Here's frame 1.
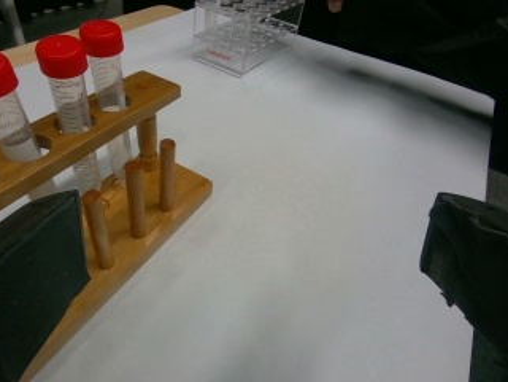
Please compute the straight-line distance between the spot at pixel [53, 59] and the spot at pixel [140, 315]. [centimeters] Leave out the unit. 14.5
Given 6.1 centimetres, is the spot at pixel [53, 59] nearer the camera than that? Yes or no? No
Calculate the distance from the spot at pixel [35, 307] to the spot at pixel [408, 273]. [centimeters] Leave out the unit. 24.7
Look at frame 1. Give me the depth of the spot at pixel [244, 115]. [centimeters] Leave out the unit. 37.8
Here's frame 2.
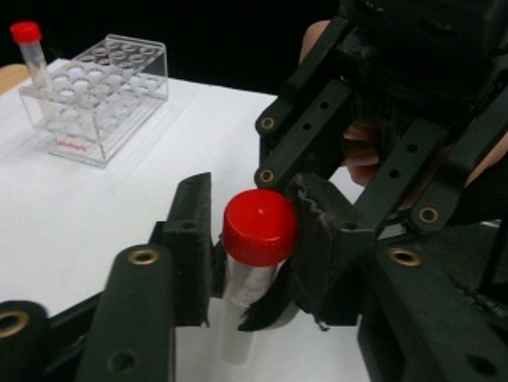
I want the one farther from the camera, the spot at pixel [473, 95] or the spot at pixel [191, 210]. spot at pixel [473, 95]
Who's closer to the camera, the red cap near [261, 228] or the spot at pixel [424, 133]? red cap near [261, 228]
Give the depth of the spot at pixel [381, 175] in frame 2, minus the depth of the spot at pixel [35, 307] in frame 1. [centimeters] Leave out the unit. 4.9
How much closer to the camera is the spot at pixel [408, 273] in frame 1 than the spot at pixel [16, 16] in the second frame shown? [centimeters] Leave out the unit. 82.9
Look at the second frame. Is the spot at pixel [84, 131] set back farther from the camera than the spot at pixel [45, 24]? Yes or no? No
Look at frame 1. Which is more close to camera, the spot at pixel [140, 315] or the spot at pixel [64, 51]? spot at pixel [64, 51]
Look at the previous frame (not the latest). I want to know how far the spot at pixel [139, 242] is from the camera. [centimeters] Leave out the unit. 21.7
